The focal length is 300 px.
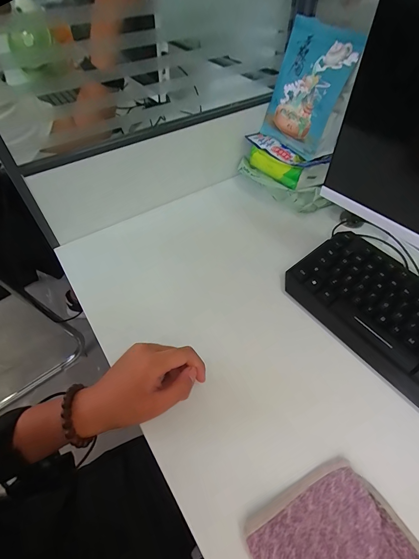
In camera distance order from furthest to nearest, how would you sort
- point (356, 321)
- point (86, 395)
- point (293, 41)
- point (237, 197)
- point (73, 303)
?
point (73, 303) > point (237, 197) > point (293, 41) > point (356, 321) > point (86, 395)

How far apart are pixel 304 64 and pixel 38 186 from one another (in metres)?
0.47

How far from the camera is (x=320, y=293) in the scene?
411 mm

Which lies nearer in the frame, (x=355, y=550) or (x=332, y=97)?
(x=355, y=550)

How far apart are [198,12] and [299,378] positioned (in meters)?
0.56

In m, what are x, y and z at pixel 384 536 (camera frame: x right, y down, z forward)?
(0.154, 0.226, 0.261)

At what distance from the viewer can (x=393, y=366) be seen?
35.1 cm

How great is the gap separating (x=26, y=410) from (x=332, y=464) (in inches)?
13.07

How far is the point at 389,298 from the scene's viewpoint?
393mm

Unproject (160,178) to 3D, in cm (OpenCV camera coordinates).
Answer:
(-9.2, -18.8, 55.4)

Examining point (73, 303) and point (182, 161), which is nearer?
point (182, 161)

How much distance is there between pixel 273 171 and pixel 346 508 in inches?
19.59

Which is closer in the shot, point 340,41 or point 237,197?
point 340,41

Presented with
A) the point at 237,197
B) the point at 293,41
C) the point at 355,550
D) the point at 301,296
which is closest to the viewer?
the point at 355,550

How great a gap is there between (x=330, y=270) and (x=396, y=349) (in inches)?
5.10

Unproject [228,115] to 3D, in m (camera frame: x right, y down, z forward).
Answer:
(0.035, -0.299, 0.542)

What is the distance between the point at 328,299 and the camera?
1.329 ft

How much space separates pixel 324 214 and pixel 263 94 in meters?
0.25

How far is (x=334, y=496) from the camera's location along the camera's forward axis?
10.94 inches

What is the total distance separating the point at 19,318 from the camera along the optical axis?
1432 millimetres

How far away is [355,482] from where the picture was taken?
0.28m

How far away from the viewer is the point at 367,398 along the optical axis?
34.9cm

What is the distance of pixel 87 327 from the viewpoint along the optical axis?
1.32 metres
